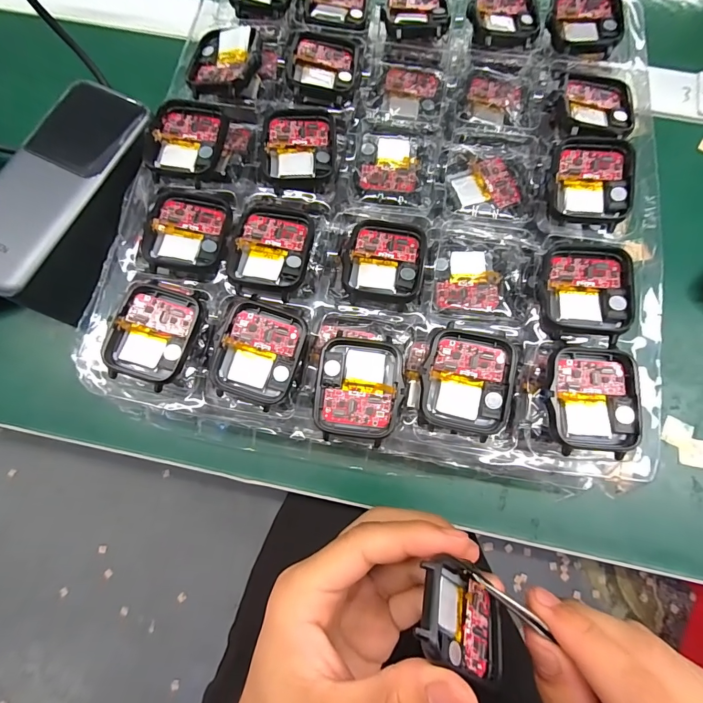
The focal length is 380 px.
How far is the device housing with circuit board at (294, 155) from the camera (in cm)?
19.7
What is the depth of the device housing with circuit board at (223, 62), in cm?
21.2
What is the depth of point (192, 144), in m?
0.195
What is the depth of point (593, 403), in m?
0.160
